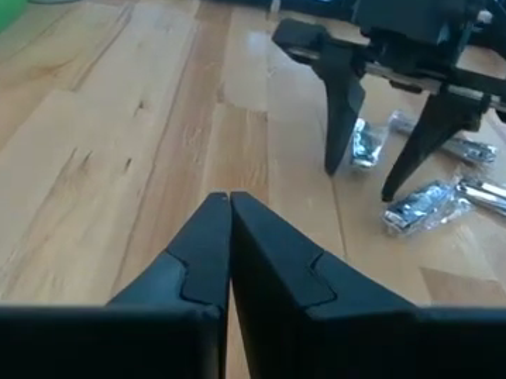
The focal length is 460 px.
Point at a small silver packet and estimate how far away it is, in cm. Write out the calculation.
Pixel: (433, 204)
Opposite edges: (416, 192), (433, 227)
Apparent size = √((433 - 416)² + (227 - 192)²) = 39 px
True size ≈ 2.5 cm
Depth = focal length · true size / apparent size = 460 · 2.5 / 39 = 29.5 cm
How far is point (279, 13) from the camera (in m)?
0.621
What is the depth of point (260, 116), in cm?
38.1
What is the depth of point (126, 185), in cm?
28.5
